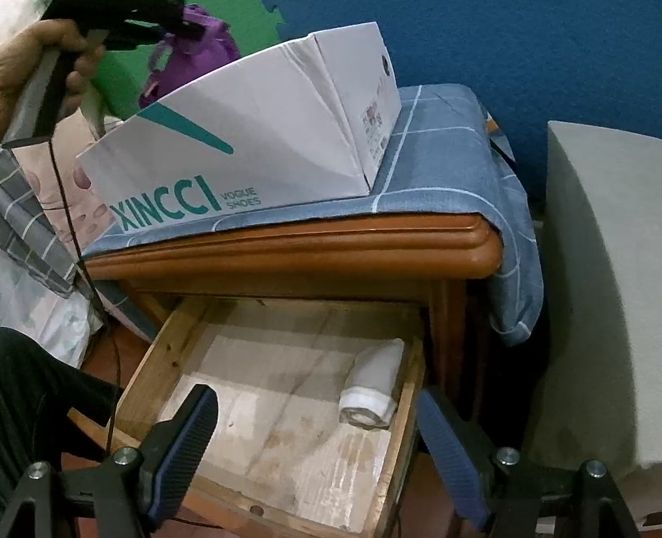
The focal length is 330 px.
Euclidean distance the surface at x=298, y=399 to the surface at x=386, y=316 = 15.2 cm
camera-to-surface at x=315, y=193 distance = 22.8 cm
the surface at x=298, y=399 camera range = 37.0 cm
